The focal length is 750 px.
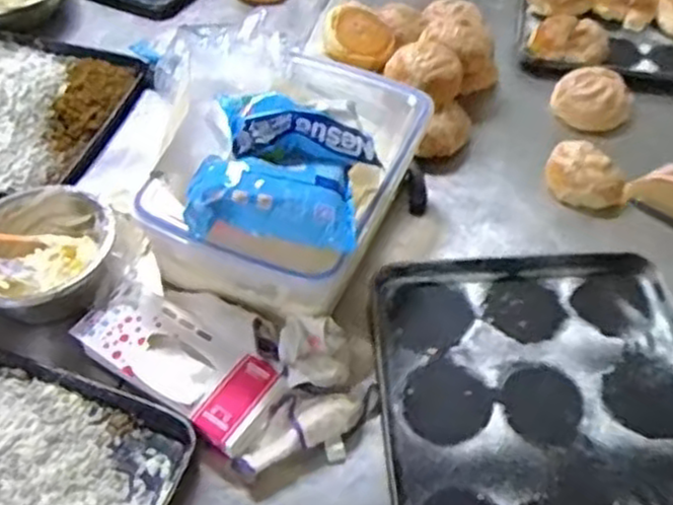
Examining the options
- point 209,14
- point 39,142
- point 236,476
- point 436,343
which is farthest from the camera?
point 209,14

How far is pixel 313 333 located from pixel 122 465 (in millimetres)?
269

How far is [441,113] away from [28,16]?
81.8 centimetres

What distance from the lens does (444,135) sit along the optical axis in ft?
3.748

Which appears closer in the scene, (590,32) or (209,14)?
(590,32)

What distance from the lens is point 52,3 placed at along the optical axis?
1.411 m

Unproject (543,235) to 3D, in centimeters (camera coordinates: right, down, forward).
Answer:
(30.1, -2.6, 110.3)

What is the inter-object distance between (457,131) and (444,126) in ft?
0.121

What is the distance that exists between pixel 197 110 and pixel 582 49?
0.711 m

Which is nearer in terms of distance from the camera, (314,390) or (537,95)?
(314,390)

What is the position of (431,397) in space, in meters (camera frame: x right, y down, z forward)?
(0.116, 0.177, 0.932)

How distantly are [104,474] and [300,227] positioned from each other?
1.166 feet

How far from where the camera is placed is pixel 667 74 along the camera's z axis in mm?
1333

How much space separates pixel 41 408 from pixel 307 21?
889 mm

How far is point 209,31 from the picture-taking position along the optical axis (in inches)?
42.21

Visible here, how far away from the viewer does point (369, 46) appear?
3.968 ft

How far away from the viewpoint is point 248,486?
0.869 meters

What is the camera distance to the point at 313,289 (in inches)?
35.52

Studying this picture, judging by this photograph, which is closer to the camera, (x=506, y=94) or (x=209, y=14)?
(x=506, y=94)

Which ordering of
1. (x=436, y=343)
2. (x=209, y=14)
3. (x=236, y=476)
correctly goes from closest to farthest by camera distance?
(x=236, y=476) < (x=436, y=343) < (x=209, y=14)

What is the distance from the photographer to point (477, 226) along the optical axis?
3.636ft

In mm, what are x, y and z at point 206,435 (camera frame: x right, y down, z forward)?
(-150, 208, 859)

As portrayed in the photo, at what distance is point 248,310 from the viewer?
37.83 inches
